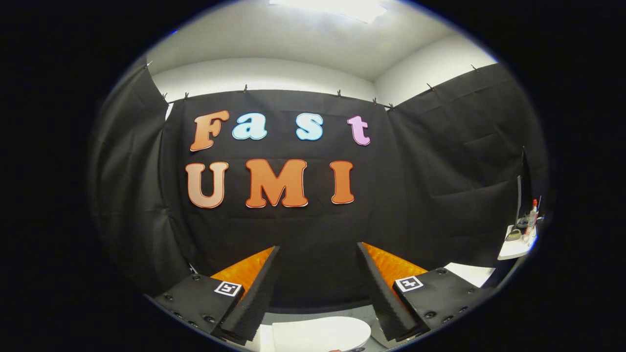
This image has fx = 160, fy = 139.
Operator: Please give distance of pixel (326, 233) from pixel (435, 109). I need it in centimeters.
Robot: 157.1 centimeters
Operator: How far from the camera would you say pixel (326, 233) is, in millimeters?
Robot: 975 millimeters
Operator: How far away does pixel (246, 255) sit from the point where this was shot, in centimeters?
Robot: 85.5 centimeters
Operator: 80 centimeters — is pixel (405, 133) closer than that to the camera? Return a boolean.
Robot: false
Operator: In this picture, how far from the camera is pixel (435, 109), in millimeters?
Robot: 1049 millimeters
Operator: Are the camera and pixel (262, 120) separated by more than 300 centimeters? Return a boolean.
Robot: false
